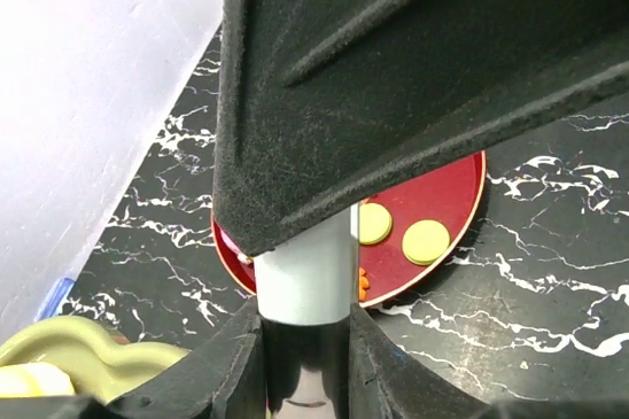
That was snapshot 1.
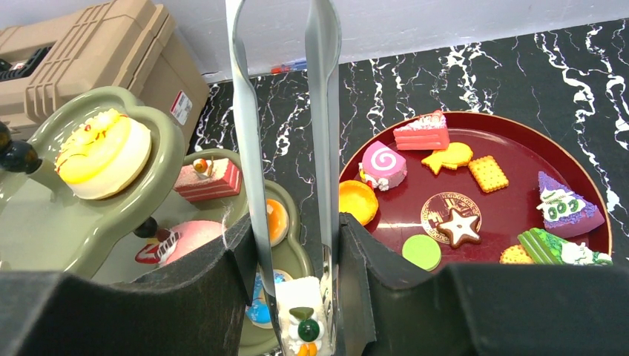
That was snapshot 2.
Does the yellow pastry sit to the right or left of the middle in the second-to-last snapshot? right
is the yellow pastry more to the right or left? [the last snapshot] left
